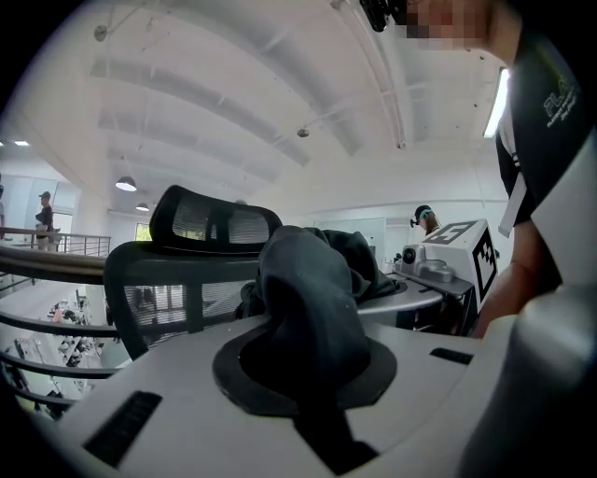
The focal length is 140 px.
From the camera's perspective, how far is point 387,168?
2.60m

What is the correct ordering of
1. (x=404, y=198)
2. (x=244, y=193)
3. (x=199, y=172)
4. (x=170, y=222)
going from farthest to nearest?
1. (x=244, y=193)
2. (x=199, y=172)
3. (x=404, y=198)
4. (x=170, y=222)

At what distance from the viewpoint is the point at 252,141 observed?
2.94m

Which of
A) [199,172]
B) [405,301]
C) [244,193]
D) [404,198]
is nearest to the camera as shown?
[405,301]

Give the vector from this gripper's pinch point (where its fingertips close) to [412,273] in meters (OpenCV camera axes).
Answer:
(0.135, -0.011, 0.036)

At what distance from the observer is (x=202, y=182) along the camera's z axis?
4.06m

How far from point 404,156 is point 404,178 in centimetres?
52.1

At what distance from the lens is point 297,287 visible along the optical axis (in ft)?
0.23

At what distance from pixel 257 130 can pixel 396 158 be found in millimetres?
3110

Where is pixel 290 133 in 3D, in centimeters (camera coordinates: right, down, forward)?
(-18.6, -239.7, 273.6)

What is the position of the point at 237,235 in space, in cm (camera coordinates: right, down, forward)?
(-18.0, -1.0, 39.2)

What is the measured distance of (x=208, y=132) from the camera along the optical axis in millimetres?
2466

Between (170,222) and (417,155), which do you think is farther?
(417,155)

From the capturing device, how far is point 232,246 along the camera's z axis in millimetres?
376

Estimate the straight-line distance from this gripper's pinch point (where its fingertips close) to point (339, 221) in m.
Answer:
4.97

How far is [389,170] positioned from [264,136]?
290.3cm

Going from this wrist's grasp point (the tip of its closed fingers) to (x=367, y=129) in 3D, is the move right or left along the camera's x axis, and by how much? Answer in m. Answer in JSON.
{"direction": "right", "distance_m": 1.377}

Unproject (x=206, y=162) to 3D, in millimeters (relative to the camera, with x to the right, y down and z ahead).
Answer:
(-2657, -2200, 3345)

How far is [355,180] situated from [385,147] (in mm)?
1081

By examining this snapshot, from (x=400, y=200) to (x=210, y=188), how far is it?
5.71 meters

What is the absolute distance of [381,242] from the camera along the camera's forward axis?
4039 millimetres

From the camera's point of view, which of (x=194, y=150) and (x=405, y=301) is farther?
(x=194, y=150)

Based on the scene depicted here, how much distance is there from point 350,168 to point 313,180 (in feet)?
3.40

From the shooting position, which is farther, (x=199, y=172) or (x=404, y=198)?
(x=199, y=172)

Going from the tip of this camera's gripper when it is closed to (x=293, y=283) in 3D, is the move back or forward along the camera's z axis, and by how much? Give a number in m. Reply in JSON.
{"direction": "back", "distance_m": 0.039}

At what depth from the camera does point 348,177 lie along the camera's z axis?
315.7cm

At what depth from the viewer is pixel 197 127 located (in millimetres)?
2268
